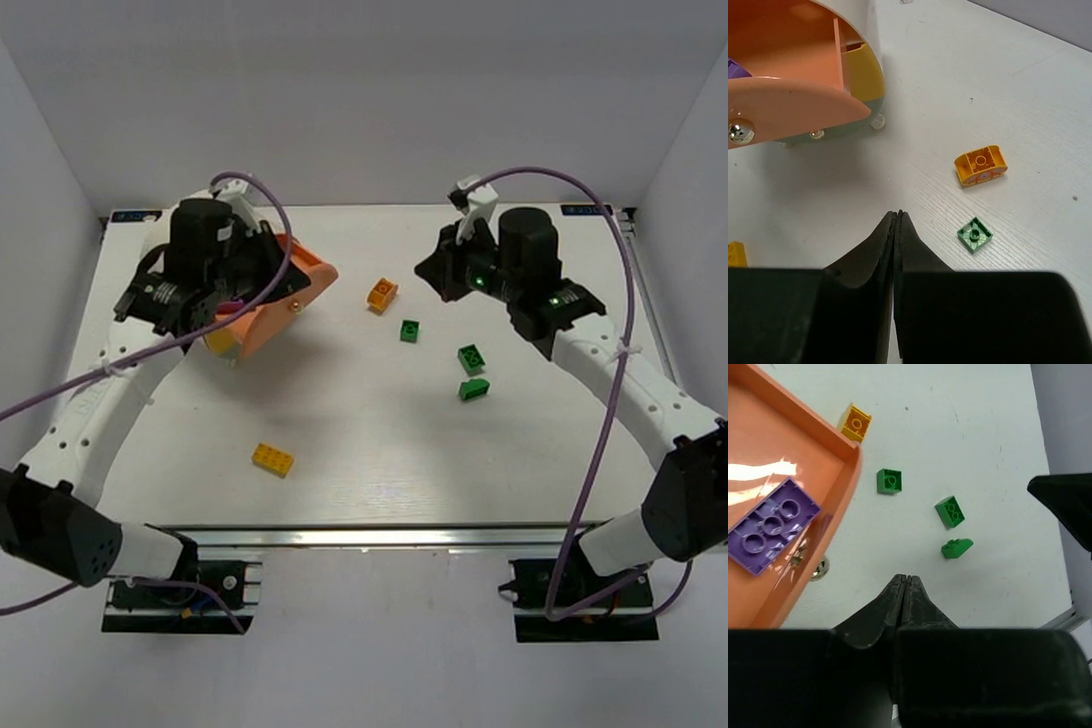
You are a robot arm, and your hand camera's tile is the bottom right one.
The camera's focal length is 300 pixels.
Of the purple lego near column 767, row 525 and point column 842, row 591, is the latter farther from the camera? Return a boolean.
true
What's the distance to point column 1030, row 434 from the camera position?
Looks like 68.4 cm.
need distance point column 922, row 396 to the purple lego near column 767, row 525
It's about 41.9 cm.
